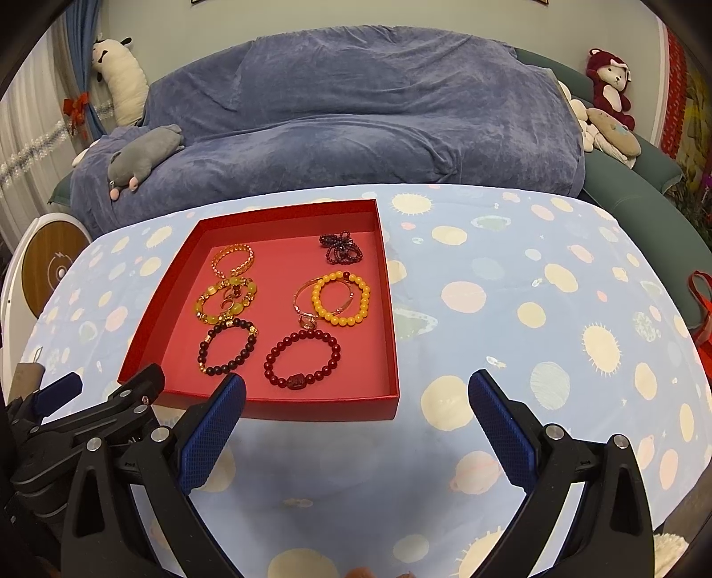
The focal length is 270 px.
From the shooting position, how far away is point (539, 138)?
0.771m

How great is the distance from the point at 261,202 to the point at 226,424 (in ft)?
1.400

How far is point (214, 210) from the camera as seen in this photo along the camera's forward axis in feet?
1.435

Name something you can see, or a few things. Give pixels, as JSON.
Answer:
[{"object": "bench", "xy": [627, 204]}, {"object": "dark red plush monkey", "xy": [609, 85]}]

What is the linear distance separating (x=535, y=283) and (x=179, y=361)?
40.2cm

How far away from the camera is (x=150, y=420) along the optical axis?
3.07 inches

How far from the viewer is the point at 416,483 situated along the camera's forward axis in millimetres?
161

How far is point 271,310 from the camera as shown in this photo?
27.3cm

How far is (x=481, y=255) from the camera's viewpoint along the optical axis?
31.1 centimetres

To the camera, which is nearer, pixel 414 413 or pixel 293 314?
pixel 414 413

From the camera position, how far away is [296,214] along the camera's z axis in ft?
1.064

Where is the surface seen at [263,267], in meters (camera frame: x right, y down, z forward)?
(-0.112, -0.038, 0.317)

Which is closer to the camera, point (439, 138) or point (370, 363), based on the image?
point (370, 363)

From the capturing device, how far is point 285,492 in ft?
0.523

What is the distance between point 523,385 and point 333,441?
0.166 m

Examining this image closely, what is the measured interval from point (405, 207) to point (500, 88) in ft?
3.524

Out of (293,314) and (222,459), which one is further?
(293,314)

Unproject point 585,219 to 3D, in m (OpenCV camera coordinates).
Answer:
(0.432, -0.152, 0.373)
